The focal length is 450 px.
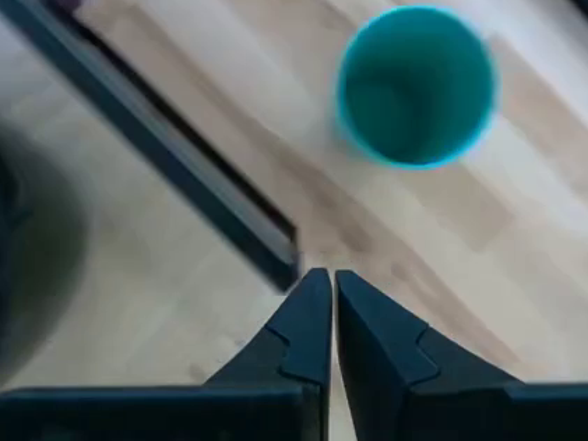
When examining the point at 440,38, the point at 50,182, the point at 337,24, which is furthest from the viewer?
the point at 337,24

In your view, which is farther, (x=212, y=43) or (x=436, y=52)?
(x=212, y=43)

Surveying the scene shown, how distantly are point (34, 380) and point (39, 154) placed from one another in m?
0.099

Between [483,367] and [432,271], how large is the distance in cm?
29.5

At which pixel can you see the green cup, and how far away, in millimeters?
[416, 85], 300 millimeters

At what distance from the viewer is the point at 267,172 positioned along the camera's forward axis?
1.124 ft

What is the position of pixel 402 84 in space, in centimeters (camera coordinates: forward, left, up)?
(31.4, -7.6, 9.5)

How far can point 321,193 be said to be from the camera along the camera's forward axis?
1.128 ft

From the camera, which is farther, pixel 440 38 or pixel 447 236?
pixel 447 236

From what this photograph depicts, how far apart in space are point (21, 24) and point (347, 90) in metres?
0.224

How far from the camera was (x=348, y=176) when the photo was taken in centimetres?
34.3

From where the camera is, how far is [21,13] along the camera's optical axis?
156 millimetres

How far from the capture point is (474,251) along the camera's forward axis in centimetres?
34.6

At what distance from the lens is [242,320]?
0.661 feet

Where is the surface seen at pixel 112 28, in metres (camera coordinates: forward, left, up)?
(0.336, 0.135, 0.143)

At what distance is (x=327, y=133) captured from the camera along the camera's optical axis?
34.1 cm

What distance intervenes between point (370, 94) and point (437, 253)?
0.130 m

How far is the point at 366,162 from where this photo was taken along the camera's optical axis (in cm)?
34.2
